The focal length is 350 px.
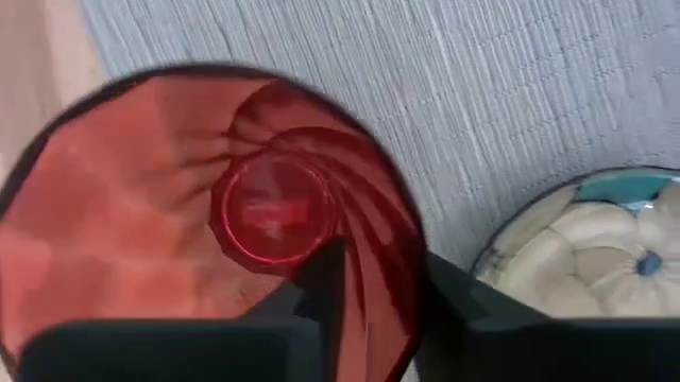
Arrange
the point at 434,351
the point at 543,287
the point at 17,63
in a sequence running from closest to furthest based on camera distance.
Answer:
1. the point at 434,351
2. the point at 17,63
3. the point at 543,287

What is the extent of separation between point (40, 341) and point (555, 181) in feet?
0.76

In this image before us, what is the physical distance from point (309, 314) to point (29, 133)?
18.6cm

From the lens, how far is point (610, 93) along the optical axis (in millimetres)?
204

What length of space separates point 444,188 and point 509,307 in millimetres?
136

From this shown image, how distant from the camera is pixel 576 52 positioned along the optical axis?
0.654ft

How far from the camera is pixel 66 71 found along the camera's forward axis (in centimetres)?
16.4

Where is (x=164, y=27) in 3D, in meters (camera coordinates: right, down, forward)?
(-0.089, -0.083, 0.169)

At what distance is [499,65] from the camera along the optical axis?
0.19m

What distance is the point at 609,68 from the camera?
202 mm

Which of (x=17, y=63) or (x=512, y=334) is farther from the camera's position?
(x=17, y=63)

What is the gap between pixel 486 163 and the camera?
0.20 metres

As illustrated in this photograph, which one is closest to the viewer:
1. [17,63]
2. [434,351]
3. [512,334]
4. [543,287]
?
[512,334]

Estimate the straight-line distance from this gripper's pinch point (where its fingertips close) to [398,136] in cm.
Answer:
9.6

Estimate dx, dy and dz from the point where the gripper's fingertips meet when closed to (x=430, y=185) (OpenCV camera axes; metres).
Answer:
(0.039, -0.024, 0.083)

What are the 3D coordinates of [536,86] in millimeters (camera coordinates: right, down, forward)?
(112, -63, 197)

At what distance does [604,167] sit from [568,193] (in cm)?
4.5

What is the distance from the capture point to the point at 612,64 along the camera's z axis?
20.2 centimetres

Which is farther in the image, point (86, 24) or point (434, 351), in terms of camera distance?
point (86, 24)

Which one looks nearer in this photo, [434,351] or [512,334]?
[512,334]

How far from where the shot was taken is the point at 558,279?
0.646 feet

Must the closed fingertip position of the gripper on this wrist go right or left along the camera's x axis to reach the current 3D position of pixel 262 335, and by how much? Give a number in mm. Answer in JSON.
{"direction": "left", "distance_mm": 18}

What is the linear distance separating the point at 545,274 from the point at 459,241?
52mm

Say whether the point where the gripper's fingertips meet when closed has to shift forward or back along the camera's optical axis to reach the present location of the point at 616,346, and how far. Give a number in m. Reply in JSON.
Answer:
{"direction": "back", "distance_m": 0.075}

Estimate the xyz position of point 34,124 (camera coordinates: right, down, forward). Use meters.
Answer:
(-0.148, -0.034, 0.164)

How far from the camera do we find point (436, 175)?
19.3 centimetres
